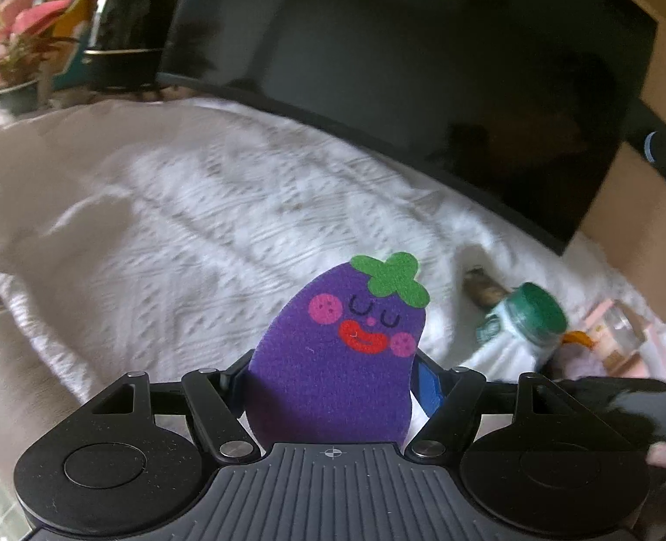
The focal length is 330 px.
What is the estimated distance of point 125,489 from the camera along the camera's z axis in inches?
1.60

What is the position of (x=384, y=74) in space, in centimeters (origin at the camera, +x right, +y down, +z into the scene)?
(6.7, -25.3, 36.1)

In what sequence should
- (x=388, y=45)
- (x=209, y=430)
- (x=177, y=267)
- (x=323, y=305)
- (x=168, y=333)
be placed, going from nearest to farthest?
1. (x=209, y=430)
2. (x=323, y=305)
3. (x=168, y=333)
4. (x=177, y=267)
5. (x=388, y=45)

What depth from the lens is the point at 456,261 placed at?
33.3cm

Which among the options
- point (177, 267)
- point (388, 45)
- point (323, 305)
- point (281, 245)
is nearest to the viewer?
point (323, 305)

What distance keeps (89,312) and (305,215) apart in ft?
0.71

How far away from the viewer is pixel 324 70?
15.10 inches

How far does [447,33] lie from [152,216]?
0.40m

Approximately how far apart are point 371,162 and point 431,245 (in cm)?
16.6

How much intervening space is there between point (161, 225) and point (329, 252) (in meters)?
0.17

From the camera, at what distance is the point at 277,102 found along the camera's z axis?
1.392 feet

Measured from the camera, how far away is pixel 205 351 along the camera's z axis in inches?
8.42

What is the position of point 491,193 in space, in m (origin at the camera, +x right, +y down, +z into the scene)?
(0.204, -0.100, 0.377)

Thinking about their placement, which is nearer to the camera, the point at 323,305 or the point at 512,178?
the point at 323,305

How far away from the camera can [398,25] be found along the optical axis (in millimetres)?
323

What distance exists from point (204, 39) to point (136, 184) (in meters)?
0.31

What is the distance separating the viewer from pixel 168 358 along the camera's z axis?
0.653 ft

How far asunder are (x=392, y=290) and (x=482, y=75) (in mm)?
347

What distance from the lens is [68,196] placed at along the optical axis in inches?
10.04

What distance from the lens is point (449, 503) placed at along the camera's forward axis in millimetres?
42

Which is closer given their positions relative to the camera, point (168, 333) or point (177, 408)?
point (177, 408)

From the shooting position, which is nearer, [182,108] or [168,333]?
[168,333]

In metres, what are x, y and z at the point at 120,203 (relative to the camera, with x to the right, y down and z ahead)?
(-0.216, -0.069, 0.275)
